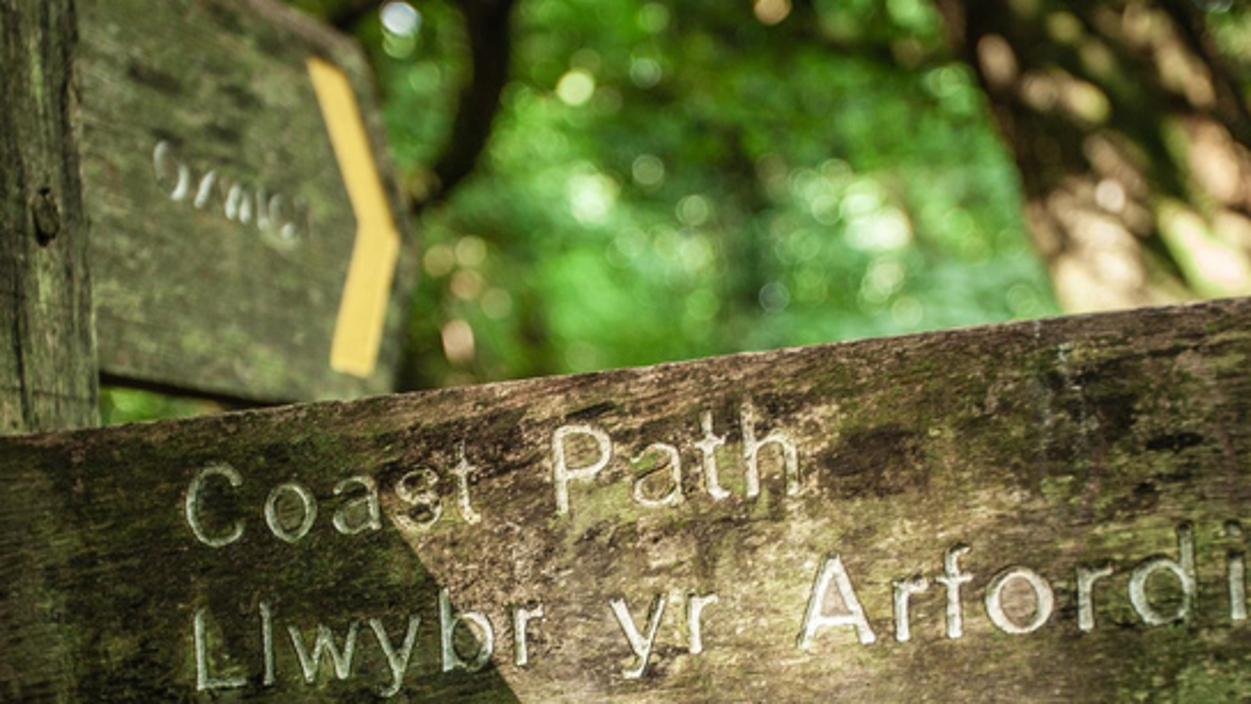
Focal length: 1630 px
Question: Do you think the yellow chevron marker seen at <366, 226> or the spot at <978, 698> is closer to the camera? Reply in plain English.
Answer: Of the yellow chevron marker seen at <366, 226> and the spot at <978, 698>, the shallower in depth is the spot at <978, 698>.

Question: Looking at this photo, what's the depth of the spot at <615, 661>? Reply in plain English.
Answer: The spot at <615, 661> appears at a camera distance of 39.2 cm.

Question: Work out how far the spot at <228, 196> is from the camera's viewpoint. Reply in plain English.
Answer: The range from the camera to the spot at <228, 196> is 53.7 cm.

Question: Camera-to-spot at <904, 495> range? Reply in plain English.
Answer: The camera is separated from the spot at <904, 495> by 38.3 cm.

